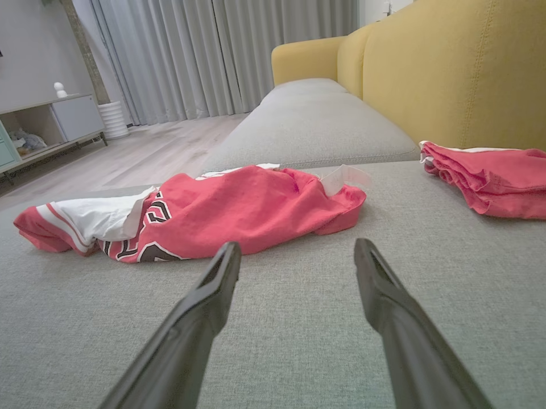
<question>Based on this photo, what's the distance between the spot at pixel x=351, y=394 and the spot at pixel x=13, y=191?
A: 71.2 cm B: 136.4 cm C: 37.1 cm D: 261.6 cm</question>
<answer>D</answer>
<question>Based on this photo, what's the distance between the spot at pixel x=279, y=360 and the spot at pixel x=507, y=368?
A: 26.8 cm B: 19.1 cm C: 13.6 cm D: 9.7 cm</question>
<answer>C</answer>
<question>Based on this photo, what's the distance between the spot at pixel x=107, y=166 and the spot at pixel x=380, y=389?
A: 248.7 cm B: 484.8 cm C: 945.2 cm</question>
<answer>A</answer>
<question>Camera-to-spot at pixel x=351, y=394 range?
A: 8.7 cm B: 14.8 cm C: 5.1 cm</question>
<answer>B</answer>
<question>Can you tell how far the spot at pixel x=279, y=360 is from the camera?
A: 17.1 cm B: 24.6 cm</question>
<answer>A</answer>
<question>Which is at a greater distance from the camera, the spot at pixel x=13, y=191 or the spot at pixel x=507, y=368?
A: the spot at pixel x=507, y=368 B: the spot at pixel x=13, y=191</question>
<answer>B</answer>
<question>Distance from camera: which is greater, the spot at pixel x=107, y=166 or the spot at pixel x=380, y=389?
A: the spot at pixel x=380, y=389 B: the spot at pixel x=107, y=166</question>
<answer>B</answer>
<question>quick q: the spot at pixel x=352, y=102 under 53 cm from the cam?
A: Yes B: No</question>
<answer>B</answer>
